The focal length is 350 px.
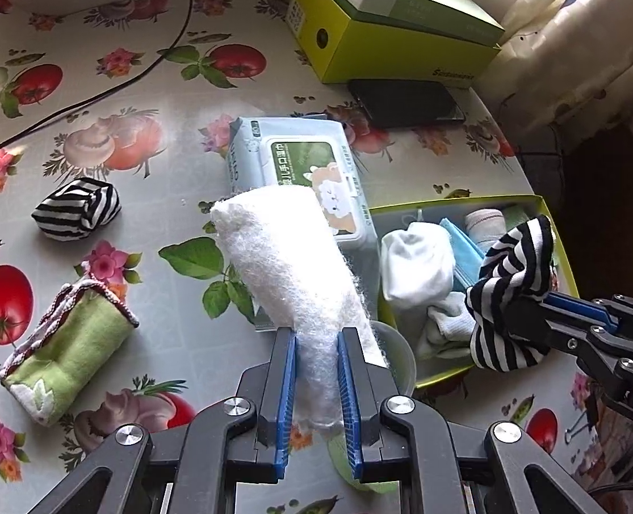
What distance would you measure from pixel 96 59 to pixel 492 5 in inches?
24.40

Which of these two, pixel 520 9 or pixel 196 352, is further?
pixel 520 9

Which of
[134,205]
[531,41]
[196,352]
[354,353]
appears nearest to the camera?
[354,353]

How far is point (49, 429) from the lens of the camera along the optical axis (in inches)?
7.20

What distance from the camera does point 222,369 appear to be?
0.243m

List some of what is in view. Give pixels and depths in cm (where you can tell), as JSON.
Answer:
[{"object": "rolled green towel", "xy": [66, 357], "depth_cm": 18.3}, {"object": "green-yellow box", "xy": [389, 28], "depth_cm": 31.6}, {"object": "black phone", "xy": [406, 108], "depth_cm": 39.3}, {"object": "rolled white towel", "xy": [293, 266], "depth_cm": 12.3}, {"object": "black cable", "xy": [88, 102]}, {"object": "clear cup", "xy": [401, 357]}]

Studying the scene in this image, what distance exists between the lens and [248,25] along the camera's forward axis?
0.386m

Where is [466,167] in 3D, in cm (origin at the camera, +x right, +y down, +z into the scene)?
(19.0, -11.2, 40.3)

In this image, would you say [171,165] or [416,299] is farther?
[171,165]

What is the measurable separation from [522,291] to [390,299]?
12.0 centimetres

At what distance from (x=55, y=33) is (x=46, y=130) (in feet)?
0.608

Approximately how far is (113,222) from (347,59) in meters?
0.300

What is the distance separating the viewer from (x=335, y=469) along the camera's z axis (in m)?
0.240

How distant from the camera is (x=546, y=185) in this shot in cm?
71.8

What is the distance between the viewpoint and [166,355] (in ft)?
0.768

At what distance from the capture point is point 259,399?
85 millimetres

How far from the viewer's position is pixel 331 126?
0.910ft

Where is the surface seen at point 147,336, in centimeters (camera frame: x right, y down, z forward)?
(-12.5, 6.0, 23.4)
